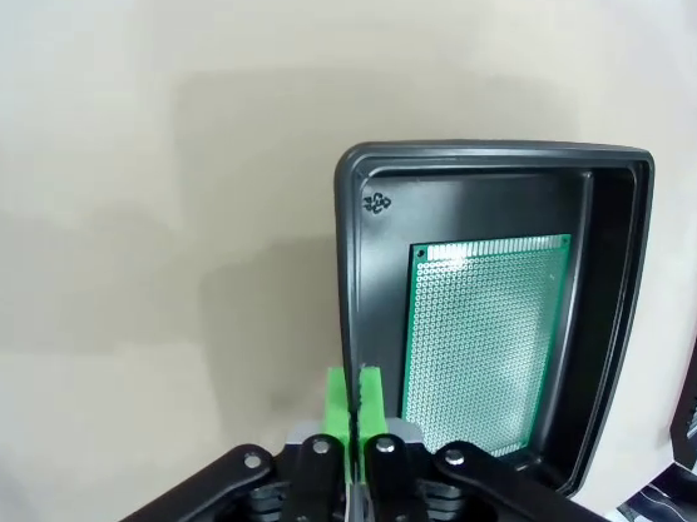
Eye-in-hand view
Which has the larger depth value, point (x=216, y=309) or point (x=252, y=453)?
point (x=216, y=309)

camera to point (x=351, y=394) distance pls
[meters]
0.127 m

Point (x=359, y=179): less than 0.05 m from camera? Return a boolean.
false

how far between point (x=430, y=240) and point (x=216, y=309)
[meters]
0.087 m

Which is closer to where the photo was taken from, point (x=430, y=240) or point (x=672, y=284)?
point (x=430, y=240)

